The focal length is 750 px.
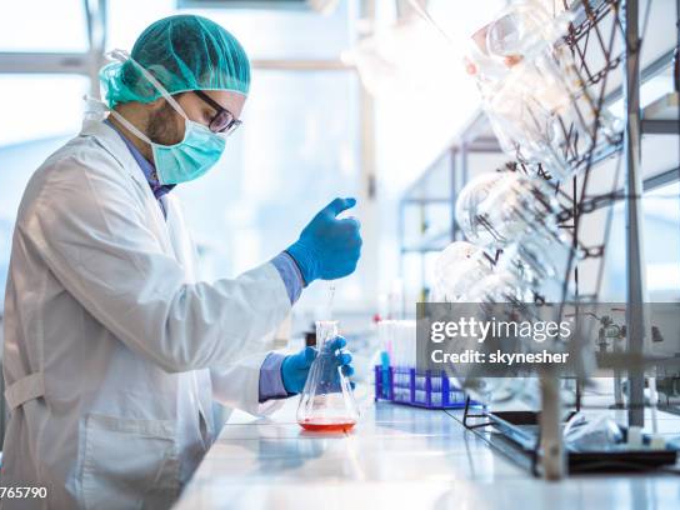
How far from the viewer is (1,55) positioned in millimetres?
3893

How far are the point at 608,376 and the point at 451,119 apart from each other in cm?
124

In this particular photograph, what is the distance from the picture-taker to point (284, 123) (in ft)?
14.1

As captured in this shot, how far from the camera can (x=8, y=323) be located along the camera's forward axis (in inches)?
55.4

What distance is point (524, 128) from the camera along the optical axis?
1.12 meters

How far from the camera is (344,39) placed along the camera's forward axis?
4.32 m

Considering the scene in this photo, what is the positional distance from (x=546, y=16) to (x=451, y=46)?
1.03ft

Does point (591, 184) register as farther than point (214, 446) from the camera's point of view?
Yes

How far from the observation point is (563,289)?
101cm

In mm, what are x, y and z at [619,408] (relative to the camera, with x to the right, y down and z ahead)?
(488, 268, 1298)

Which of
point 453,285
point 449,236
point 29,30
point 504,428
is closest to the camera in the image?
point 504,428

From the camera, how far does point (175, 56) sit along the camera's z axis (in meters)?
1.50

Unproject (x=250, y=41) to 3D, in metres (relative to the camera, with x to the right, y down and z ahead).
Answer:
(-0.51, -1.21, 4.22)

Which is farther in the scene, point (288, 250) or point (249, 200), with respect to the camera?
point (249, 200)

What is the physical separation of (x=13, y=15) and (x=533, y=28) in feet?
11.9

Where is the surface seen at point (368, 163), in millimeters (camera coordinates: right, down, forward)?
(162, -528, 4284)

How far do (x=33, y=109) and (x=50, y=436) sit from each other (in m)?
3.18

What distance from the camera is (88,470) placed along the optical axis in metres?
1.28

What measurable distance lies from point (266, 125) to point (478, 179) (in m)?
3.02

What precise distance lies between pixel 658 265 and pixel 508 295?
276 cm

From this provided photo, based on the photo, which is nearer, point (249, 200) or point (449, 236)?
point (449, 236)

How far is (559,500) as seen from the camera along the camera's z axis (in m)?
0.86

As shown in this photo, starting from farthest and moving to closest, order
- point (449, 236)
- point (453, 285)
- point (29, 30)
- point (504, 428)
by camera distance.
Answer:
1. point (29, 30)
2. point (449, 236)
3. point (453, 285)
4. point (504, 428)
